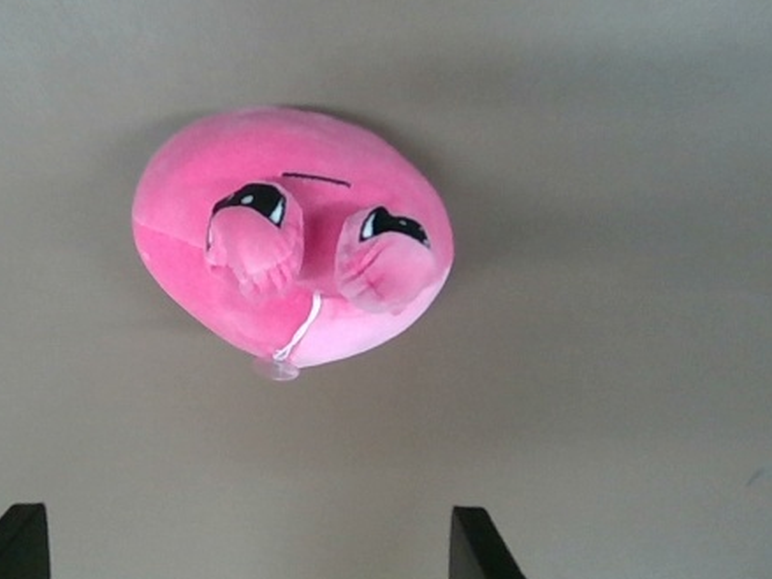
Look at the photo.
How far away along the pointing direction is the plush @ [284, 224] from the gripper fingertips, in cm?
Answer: 14.1 centimetres
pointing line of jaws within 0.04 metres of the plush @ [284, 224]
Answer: Nope
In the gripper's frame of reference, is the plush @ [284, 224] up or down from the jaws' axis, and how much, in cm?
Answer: Up by 7.8 centimetres
